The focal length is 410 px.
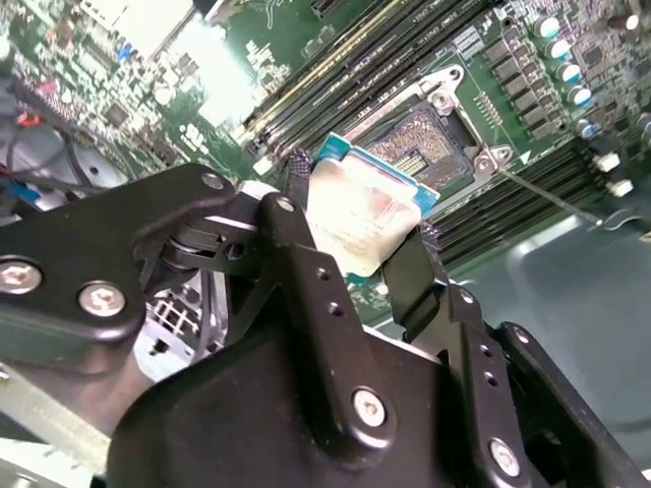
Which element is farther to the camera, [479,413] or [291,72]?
[291,72]

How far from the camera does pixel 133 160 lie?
24.9cm

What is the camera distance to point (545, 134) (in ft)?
0.71

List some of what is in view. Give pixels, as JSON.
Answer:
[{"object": "wire lever", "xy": [549, 197]}]

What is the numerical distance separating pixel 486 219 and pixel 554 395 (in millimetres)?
175

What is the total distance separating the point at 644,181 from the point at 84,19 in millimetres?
321

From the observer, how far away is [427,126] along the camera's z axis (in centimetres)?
22.2

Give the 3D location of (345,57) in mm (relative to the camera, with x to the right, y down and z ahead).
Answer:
(11, -94, 206)

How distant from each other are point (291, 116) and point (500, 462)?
195 mm

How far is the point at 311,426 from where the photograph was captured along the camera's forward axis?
6.2cm

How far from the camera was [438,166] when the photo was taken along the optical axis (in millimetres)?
235

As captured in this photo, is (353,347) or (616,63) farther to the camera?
(616,63)

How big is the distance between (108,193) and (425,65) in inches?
6.99

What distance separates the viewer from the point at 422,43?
20.1 cm

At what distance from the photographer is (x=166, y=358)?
0.23m

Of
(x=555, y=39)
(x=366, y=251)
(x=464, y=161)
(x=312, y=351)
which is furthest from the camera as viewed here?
(x=464, y=161)

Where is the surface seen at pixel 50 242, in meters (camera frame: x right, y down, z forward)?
(-0.045, 0.000, 0.065)

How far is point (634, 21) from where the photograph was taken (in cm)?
18.4
